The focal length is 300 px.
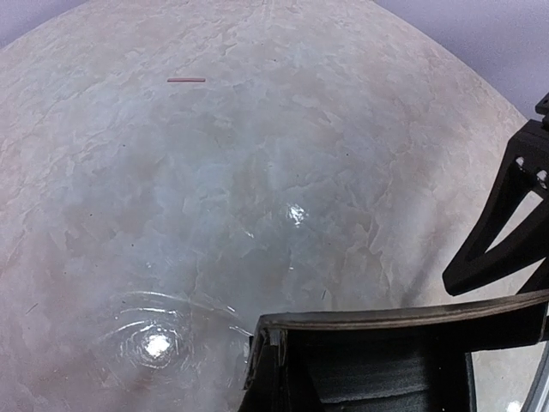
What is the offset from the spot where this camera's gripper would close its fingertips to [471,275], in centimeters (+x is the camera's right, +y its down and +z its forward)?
(7.6, -2.3, 0.6)

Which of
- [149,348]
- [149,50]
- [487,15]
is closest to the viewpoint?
[149,348]

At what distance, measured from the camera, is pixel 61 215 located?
17.8 centimetres

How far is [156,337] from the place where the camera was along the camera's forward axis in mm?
157

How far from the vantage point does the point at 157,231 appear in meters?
0.187

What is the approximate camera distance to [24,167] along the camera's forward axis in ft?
0.618

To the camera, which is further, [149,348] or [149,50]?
[149,50]

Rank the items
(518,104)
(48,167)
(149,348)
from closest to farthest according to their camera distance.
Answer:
(149,348)
(48,167)
(518,104)

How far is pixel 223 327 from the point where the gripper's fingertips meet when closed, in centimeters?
8.2

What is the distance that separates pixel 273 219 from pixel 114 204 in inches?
4.37

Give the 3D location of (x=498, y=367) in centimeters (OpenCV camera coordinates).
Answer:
(18.1, 13.0, 17.4)

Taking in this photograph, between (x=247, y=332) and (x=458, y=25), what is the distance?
53.5 centimetres

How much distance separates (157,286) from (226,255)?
4.8 cm

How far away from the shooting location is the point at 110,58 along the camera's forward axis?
10.14 inches

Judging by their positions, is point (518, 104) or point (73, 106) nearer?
point (73, 106)

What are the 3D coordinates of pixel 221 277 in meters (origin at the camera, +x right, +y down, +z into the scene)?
(-0.033, 0.043, 0.181)

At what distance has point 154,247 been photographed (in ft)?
0.596

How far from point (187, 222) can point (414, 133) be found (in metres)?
0.224

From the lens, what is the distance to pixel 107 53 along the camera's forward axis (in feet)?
0.855

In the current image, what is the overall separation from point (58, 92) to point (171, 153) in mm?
152

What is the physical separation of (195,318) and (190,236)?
53 mm

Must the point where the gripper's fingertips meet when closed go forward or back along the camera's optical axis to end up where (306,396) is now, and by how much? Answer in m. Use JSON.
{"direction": "back", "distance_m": 0.031}

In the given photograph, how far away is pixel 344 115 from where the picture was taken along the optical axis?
0.263 m

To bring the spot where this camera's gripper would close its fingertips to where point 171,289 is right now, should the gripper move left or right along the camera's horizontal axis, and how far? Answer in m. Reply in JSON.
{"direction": "left", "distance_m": 0.064}

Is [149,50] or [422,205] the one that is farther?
[149,50]

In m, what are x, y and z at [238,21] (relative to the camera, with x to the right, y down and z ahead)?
(-0.045, -0.220, 0.314)

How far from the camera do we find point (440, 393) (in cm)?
15.6
